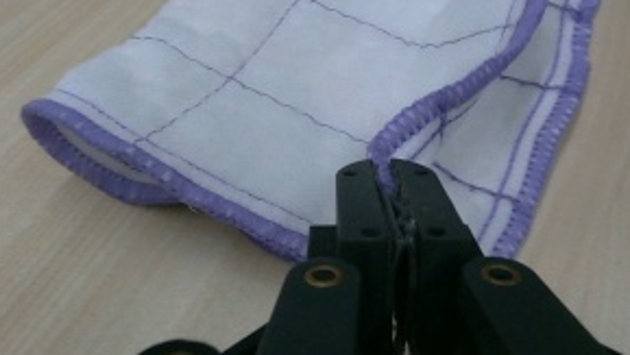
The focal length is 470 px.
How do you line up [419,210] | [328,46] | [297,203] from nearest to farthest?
[419,210]
[297,203]
[328,46]

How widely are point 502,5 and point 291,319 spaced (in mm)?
149

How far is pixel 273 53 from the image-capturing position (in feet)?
0.55

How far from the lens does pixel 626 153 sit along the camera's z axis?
14.6 centimetres

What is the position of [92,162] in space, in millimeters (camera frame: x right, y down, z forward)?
(-66, -5, 145)

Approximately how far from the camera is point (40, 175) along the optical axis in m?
0.15

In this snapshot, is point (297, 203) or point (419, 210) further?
point (297, 203)

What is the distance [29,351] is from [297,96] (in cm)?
10.2

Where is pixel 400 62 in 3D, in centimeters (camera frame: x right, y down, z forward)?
(3.0, -4.1, 16.4)

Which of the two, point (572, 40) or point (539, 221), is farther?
point (572, 40)

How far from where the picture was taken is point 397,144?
129mm

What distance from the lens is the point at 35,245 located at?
13.7 centimetres

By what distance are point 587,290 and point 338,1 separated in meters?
0.13

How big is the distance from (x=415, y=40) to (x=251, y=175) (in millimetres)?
82

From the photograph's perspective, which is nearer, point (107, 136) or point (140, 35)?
point (107, 136)

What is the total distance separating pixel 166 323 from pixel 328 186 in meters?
0.06

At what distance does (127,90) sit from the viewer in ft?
0.48

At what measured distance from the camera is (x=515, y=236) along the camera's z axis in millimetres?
128

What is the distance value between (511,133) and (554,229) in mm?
33

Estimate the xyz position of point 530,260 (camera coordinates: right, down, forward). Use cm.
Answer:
(6.1, 2.3, 12.9)

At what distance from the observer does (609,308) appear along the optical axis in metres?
0.12

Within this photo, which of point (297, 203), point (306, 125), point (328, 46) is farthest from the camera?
point (328, 46)

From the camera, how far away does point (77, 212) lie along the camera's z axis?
142 millimetres
